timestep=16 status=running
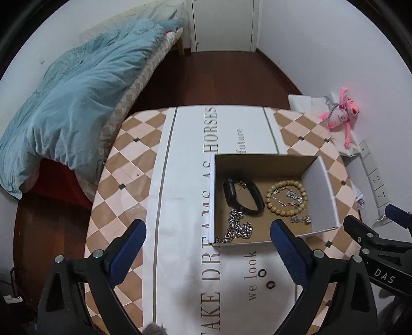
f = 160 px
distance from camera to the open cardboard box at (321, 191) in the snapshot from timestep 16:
205 mm
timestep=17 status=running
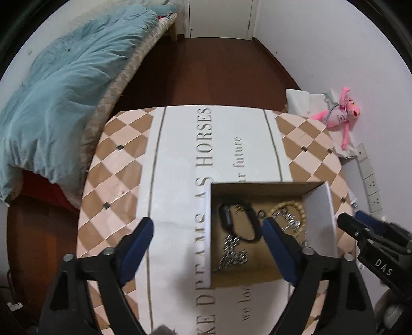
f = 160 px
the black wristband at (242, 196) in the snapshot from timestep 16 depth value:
260 mm
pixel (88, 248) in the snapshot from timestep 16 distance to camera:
217 mm
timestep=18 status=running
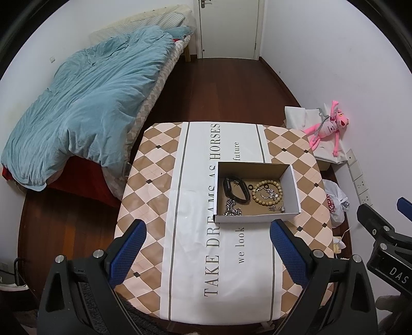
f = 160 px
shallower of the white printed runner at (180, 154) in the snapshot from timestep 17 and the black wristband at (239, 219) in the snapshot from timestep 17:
the black wristband
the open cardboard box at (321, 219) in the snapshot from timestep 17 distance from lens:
191 mm
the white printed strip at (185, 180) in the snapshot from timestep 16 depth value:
282 mm
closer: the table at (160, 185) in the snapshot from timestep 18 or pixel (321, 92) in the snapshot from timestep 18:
the table at (160, 185) in the snapshot from timestep 18
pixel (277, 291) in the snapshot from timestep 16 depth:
180 mm
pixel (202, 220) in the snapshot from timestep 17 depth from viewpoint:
236 mm
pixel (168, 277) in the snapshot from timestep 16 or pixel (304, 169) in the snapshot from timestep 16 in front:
pixel (168, 277) in the snapshot from timestep 16
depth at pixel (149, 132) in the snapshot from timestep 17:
300 mm
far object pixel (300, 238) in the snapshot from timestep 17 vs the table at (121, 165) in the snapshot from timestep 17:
the table at (121, 165) in the snapshot from timestep 17
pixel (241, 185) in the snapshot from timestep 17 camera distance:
191 mm
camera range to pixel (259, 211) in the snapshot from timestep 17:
239 mm
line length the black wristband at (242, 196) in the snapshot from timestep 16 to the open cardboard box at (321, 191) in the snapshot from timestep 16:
135 mm
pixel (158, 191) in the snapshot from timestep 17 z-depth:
252 mm
